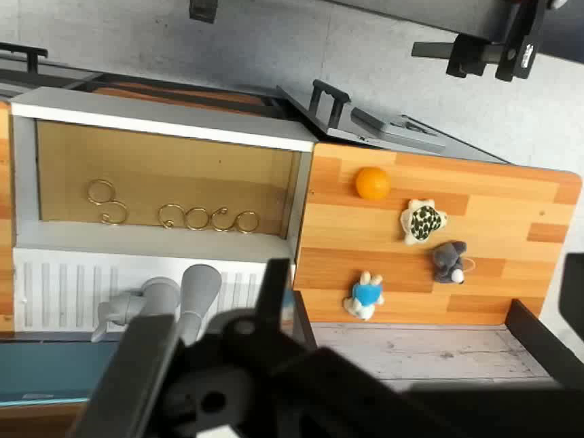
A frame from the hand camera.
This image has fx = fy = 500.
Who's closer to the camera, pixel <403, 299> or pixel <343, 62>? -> pixel <403, 299>
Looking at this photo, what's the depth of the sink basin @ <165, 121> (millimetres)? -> 569
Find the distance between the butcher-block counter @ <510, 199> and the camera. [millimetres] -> 622
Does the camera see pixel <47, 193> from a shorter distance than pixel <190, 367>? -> No.
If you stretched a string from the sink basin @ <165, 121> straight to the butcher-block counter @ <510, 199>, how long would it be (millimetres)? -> 433
